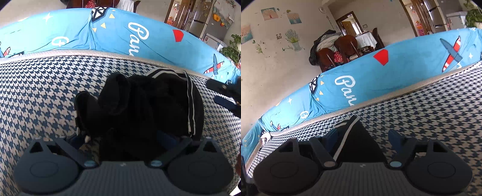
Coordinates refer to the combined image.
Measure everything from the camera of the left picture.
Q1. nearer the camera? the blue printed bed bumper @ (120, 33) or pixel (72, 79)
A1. Pixel (72, 79)

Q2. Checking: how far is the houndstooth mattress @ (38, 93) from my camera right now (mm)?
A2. 222 mm

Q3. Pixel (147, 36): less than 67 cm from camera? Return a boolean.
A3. True

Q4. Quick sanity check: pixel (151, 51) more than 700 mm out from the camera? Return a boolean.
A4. False

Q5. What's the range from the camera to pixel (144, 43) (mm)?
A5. 378 mm

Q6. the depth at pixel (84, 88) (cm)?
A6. 26.0 cm

